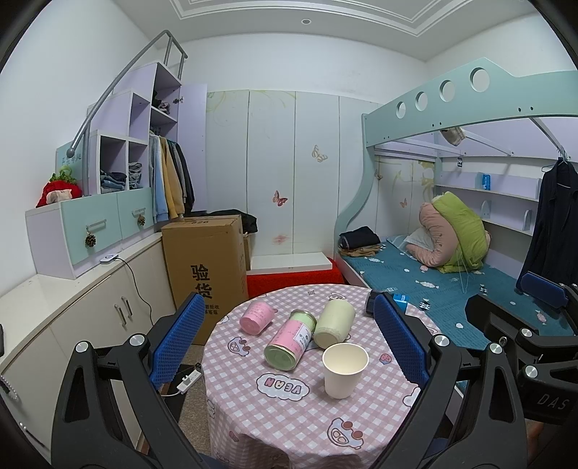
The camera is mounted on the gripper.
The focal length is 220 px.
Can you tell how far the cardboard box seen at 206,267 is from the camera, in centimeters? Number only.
120.0

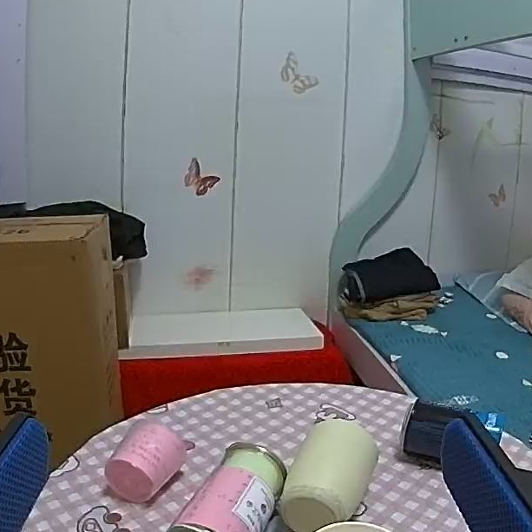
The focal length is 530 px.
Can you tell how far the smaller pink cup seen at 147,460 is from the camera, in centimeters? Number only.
49.7

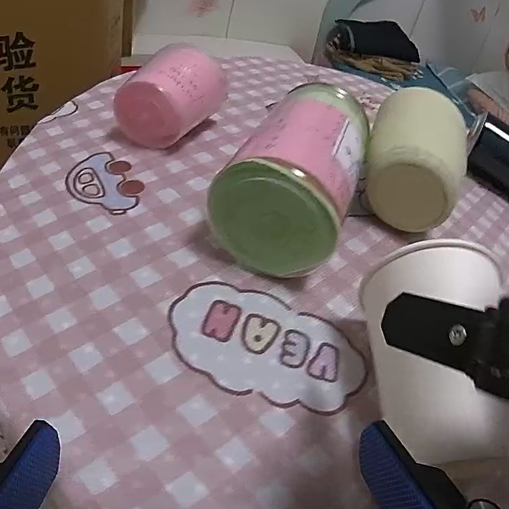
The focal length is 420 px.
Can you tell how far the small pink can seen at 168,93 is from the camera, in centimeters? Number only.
24.7

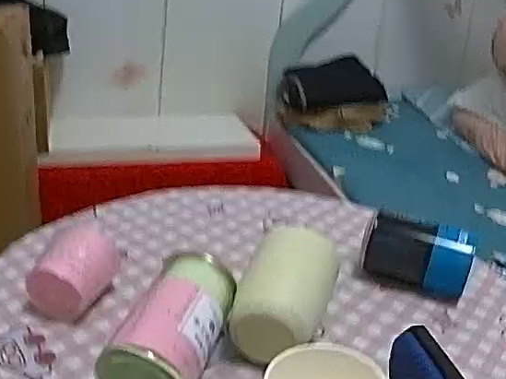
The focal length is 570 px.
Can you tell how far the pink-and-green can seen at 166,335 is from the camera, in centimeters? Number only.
37.9

